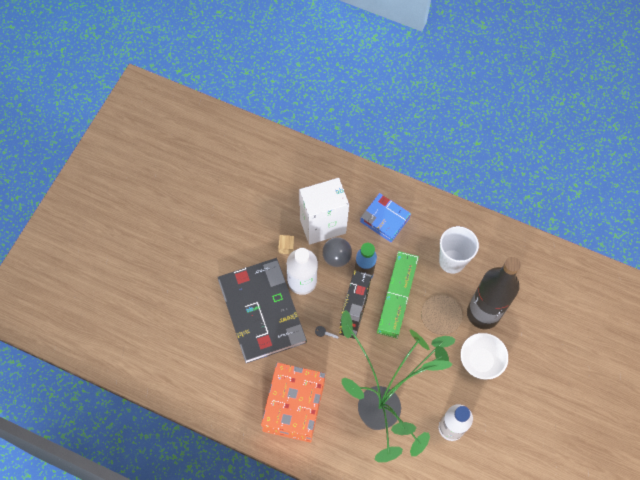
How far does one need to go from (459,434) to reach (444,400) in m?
0.112

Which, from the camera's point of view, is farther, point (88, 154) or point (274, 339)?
point (88, 154)

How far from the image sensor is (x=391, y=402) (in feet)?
5.916

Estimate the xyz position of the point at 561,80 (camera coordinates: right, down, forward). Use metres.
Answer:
(0.877, -0.580, 3.217)

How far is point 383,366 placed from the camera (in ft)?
6.278

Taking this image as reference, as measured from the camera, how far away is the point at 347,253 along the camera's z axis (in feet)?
6.411

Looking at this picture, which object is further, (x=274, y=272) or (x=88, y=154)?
(x=88, y=154)

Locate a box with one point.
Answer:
[293, 402]

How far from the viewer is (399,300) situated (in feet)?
6.348

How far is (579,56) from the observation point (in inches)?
128.26

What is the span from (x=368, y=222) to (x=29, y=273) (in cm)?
77.1

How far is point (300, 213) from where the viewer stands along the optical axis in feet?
6.571

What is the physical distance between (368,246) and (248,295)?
293mm

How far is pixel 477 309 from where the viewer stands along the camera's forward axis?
1873 mm

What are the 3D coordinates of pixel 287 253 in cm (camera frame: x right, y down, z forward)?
(-7.4, 3.1, 200.8)

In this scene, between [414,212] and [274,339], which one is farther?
[414,212]

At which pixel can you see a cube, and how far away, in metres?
[286, 244], 1.986 metres

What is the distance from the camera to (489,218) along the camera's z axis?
2.053m
